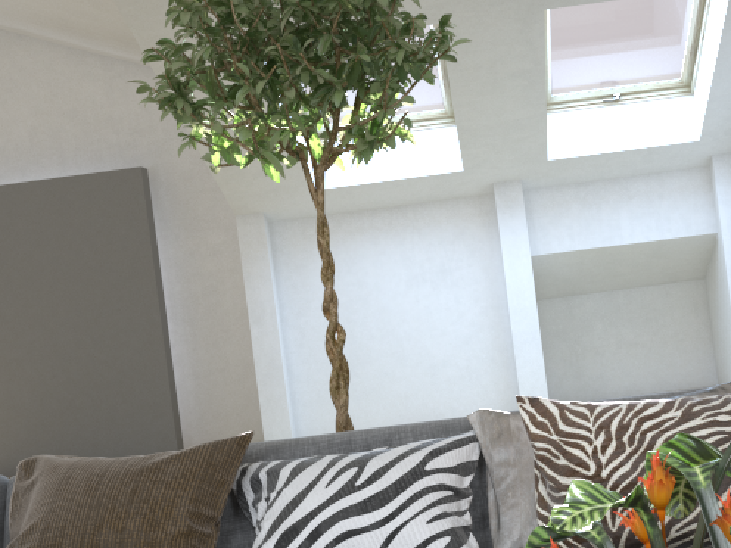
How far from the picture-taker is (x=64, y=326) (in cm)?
1030

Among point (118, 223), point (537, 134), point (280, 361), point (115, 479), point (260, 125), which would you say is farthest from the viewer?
point (118, 223)

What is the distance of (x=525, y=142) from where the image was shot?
28.7 ft

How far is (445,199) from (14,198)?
3.39 metres

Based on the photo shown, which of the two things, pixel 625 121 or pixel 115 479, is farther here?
pixel 625 121

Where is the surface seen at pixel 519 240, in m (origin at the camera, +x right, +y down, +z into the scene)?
(1.10, -0.23, 9.24)

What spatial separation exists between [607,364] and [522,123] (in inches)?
100

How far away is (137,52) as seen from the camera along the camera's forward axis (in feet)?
31.9

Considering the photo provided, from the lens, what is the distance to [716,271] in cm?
950

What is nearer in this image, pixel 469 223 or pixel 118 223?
pixel 469 223

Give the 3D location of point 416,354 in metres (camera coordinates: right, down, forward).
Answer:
(0.37, 0.58, 9.48)

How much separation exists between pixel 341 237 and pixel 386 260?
1.21ft

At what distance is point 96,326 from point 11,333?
67 centimetres

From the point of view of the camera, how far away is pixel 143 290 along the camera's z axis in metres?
10.2

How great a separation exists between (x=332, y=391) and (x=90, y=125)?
7688 millimetres

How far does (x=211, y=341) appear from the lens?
10.5 meters

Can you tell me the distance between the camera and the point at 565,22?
8.15 metres

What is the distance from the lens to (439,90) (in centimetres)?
881

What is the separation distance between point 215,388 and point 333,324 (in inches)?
285

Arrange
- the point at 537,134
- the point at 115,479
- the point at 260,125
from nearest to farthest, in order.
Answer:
the point at 115,479
the point at 260,125
the point at 537,134

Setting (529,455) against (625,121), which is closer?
(529,455)

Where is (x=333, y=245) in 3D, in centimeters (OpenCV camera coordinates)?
(-22, -21, 956)

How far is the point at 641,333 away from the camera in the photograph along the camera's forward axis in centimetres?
1014
